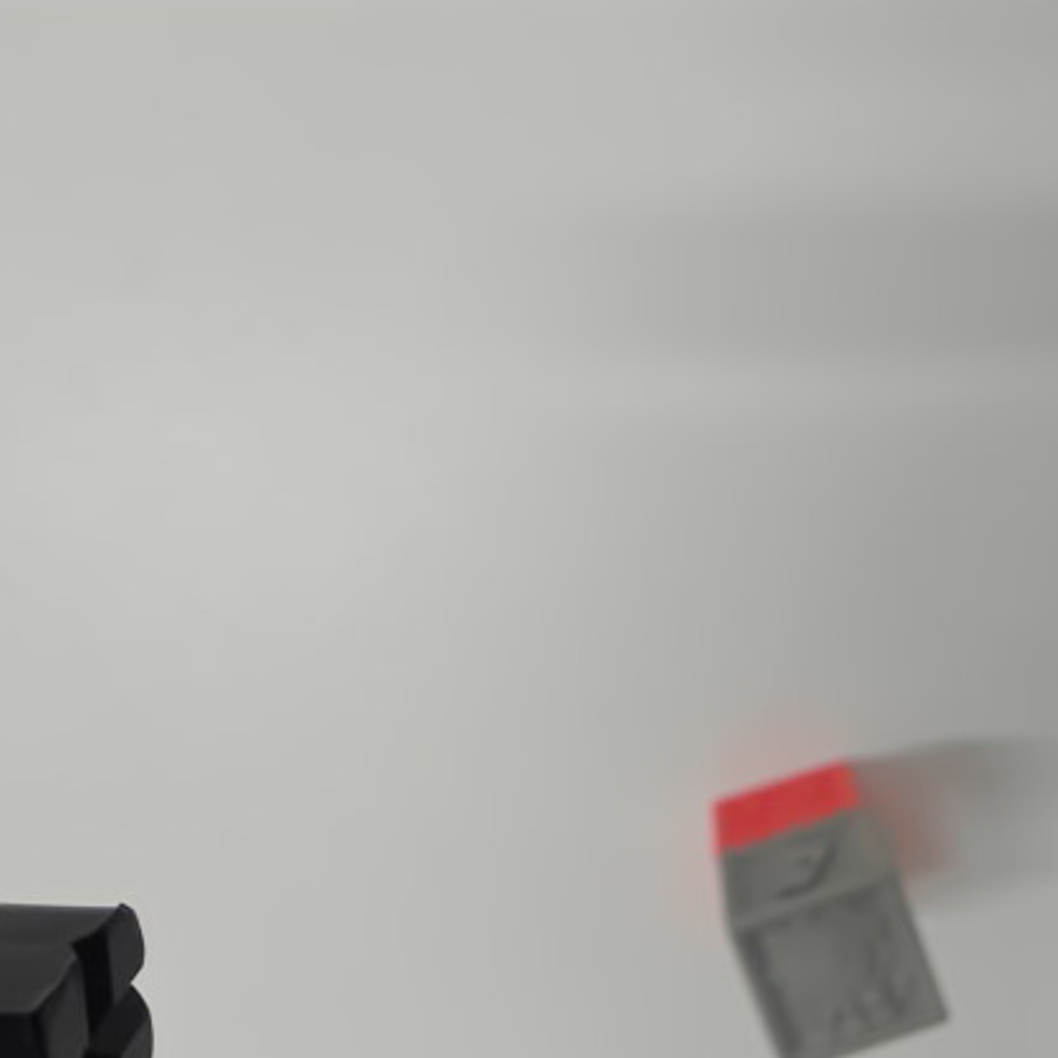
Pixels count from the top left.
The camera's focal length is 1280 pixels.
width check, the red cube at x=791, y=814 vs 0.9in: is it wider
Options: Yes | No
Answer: Yes
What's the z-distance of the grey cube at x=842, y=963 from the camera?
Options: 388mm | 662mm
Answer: 388mm
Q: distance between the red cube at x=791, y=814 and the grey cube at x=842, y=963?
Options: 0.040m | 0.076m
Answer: 0.076m
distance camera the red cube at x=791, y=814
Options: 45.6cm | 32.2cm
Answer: 45.6cm
